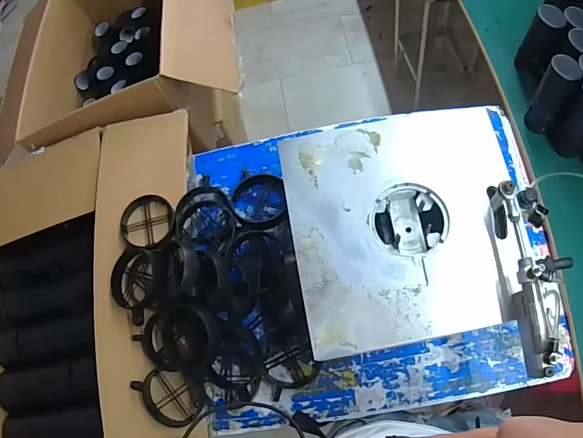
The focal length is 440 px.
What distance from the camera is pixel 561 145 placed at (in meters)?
0.660

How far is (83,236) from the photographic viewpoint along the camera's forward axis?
89.9 centimetres

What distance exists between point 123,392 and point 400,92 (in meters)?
1.375

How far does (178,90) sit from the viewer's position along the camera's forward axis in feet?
3.022

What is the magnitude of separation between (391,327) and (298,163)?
0.819 feet

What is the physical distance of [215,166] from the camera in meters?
0.792

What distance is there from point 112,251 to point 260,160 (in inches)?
12.10

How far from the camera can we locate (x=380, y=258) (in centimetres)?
53.0

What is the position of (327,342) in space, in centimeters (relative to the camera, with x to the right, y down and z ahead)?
(4.3, 14.7, 51.0)

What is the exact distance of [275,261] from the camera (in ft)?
2.302

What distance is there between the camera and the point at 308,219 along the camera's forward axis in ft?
1.852

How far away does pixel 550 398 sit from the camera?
3.480ft

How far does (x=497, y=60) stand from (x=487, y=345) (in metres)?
0.544

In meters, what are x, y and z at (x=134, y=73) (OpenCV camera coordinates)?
(-0.445, -0.426, 1.146)

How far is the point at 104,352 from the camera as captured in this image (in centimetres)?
67.0

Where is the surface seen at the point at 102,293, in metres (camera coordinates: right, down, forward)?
(-0.331, 0.117, 0.707)
